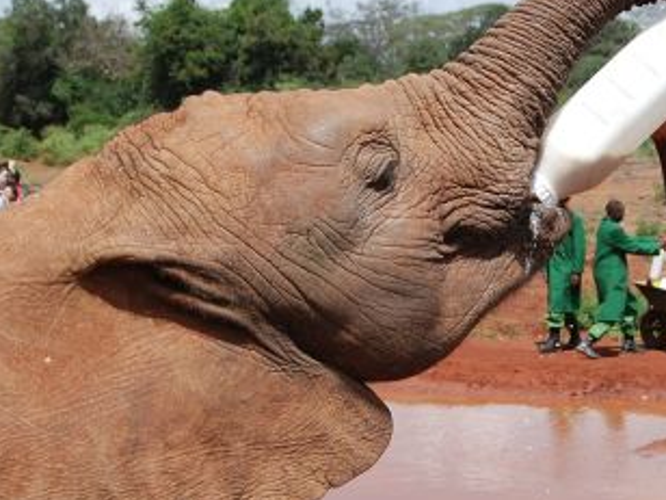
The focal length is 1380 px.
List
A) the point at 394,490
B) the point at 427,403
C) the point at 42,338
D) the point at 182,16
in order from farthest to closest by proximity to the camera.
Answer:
the point at 182,16, the point at 427,403, the point at 394,490, the point at 42,338

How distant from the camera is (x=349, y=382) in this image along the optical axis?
8.76ft

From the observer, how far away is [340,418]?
2.62 metres

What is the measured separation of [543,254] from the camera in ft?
9.25

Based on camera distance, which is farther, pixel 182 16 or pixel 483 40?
pixel 182 16

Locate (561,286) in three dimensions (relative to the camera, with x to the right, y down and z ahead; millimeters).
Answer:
(2489, 398, 14919)

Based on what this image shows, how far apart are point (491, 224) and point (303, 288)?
408 mm

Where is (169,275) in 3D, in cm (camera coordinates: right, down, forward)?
(-30, 5, 260)

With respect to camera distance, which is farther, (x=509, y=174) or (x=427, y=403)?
(x=427, y=403)

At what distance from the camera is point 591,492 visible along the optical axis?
30.5 ft

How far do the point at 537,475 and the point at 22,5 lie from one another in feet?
198

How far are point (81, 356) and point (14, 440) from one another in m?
0.19

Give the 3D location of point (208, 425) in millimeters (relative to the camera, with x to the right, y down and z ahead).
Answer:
(-222, 317, 2525)

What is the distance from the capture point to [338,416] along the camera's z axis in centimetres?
262

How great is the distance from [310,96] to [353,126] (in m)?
0.12

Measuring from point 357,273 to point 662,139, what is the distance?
735 mm

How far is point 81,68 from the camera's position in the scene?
63.7 metres

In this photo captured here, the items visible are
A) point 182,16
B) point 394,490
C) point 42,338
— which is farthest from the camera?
point 182,16

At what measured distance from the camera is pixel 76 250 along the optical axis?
262 centimetres

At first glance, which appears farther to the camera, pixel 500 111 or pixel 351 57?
pixel 351 57

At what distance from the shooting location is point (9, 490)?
2.47 m

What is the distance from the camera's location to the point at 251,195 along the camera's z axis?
8.68ft

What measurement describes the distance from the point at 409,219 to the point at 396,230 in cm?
4
